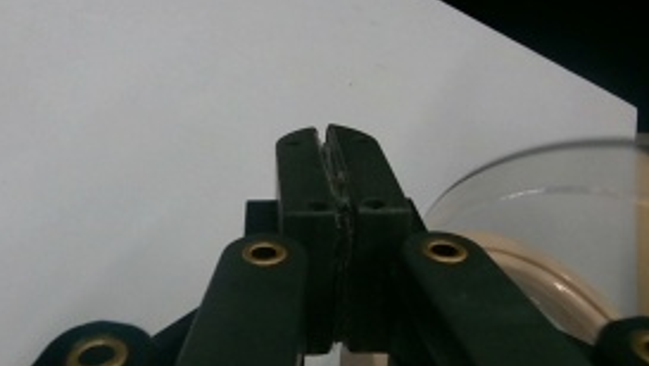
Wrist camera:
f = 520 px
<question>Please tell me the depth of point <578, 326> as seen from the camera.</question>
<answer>12.8 centimetres</answer>
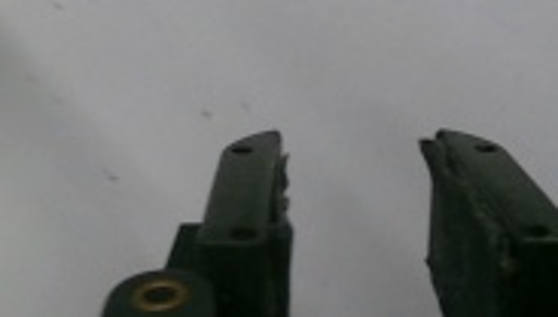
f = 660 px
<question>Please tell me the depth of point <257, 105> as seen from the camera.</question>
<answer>16.9 centimetres</answer>
